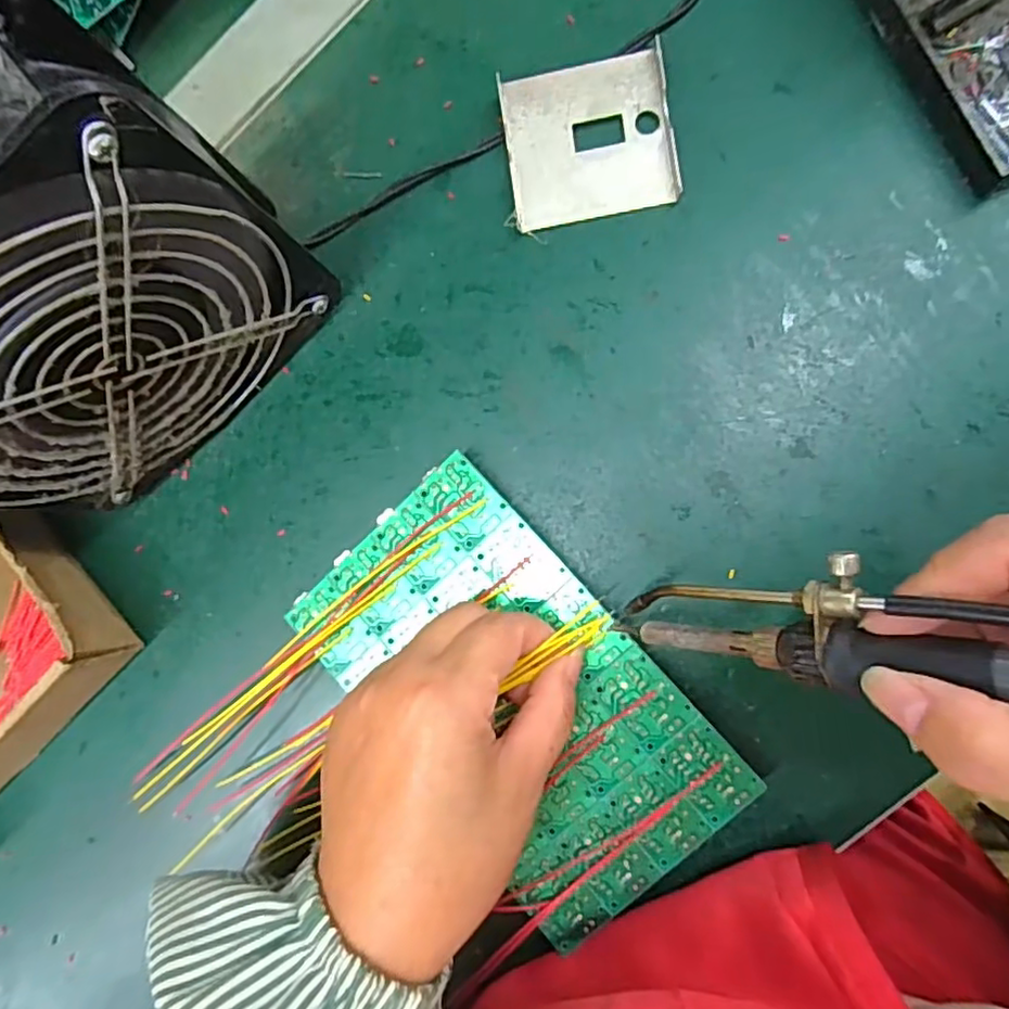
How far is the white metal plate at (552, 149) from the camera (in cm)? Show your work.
Edges: (507, 155), (670, 120)
True size ≈ 7.1 cm
Apparent size = √((670 - 507)² + (155 - 120)²) = 167 px
Focal length ≈ 680 px
Depth = focal length × true size / apparent size = 680 × 7.1 / 167 = 28.9 cm
